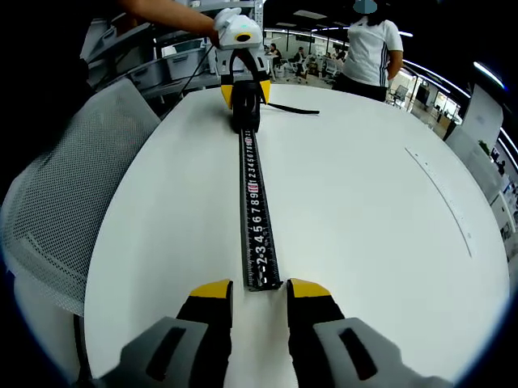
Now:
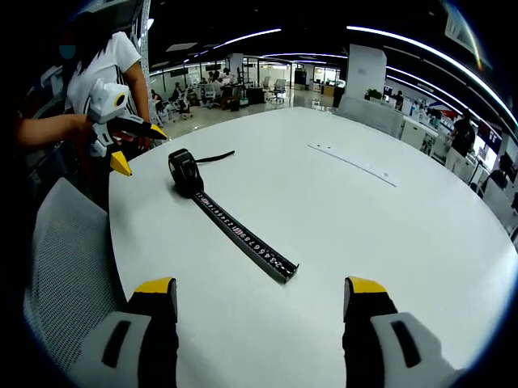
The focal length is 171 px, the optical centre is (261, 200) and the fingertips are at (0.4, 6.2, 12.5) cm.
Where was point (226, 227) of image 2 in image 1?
[244, 176]
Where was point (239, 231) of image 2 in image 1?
[254, 188]
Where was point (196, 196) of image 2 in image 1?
[243, 133]
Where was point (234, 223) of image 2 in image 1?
[257, 176]
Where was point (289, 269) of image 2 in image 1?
[269, 278]
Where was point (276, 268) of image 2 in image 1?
[253, 264]
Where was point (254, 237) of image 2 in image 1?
[264, 205]
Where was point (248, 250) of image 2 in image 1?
[244, 217]
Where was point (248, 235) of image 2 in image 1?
[259, 198]
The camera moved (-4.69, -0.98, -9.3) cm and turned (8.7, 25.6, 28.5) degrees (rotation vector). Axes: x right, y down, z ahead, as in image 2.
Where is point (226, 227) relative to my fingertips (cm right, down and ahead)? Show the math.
Match in image 1: (244, 176)
Lens distortion: small
Corrected for the turn = (244, 176) rotated by (-8.7, -25.6, -28.5) degrees = (156, 234)
Disparity in x = 156 - 226 = -70 px
Pixels from centre = 156 - 261 = -105 px
Depth = (focal length * move right - pixels from centre * move ahead) / disparity = (171 * (-4.69) - (-105) * (-9.3)) / (-70) = (-801.99 - 976.5) / (-70) = -1778.49 / (-70) = 25.4 cm
Right of the camera ~ -5.4 cm
Down from the camera ~ 4.2 cm
From the fingertips = (right, down, depth) - fingertips = (-5.4, 4.2, 25.4) - (0.4, 6.2, 12.5) = (-5.8, -2.0, 12.9) cm
Would the fingertips close on that exact spot? no
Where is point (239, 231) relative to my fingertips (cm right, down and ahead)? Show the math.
Match in image 1: (254, 188)
Lens distortion: small
Corrected for the turn = (254, 188) rotated by (-8.7, -25.6, -28.5) degrees = (175, 240)
Disparity in x = 175 - 239 = -64 px
Pixels from centre = 175 - 261 = -86 px
Depth = (focal length * move right - pixels from centre * move ahead) / disparity = (171 * (-4.69) - (-86) * (-9.3)) / (-64) = (-801.99 - 799.8) / (-64) = -1601.79 / (-64) = 25.0 cm
Right of the camera ~ -3.4 cm
Down from the camera ~ 4.7 cm
From the fingertips = (right, down, depth) - fingertips = (-3.4, 4.7, 25.0) - (0.4, 6.2, 12.5) = (-3.8, -1.5, 12.5) cm
Would the fingertips close on that exact spot? no
